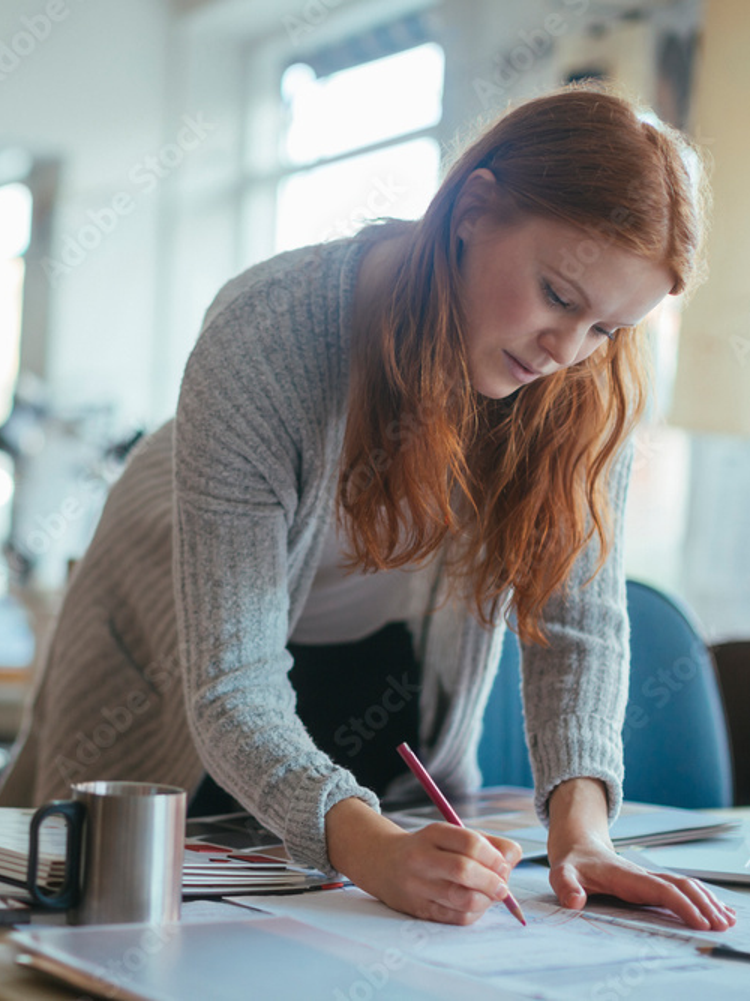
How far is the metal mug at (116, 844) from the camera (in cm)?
82.9
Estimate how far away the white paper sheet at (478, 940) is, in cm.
88.1
